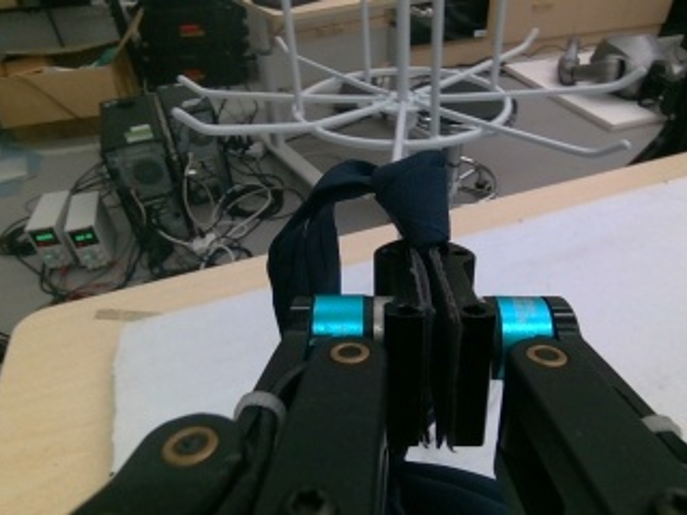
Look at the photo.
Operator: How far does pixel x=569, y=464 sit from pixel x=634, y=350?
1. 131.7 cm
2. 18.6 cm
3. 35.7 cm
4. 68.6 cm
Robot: 3. 35.7 cm
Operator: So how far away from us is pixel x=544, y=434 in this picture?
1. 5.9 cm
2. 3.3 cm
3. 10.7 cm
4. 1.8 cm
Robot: 1. 5.9 cm
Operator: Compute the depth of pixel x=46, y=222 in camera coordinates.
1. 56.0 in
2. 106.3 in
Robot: 1. 56.0 in
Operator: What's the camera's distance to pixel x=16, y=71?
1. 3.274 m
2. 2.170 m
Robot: 2. 2.170 m
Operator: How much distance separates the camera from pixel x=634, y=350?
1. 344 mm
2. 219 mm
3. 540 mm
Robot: 1. 344 mm
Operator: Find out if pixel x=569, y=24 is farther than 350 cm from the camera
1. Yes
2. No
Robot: 2. No
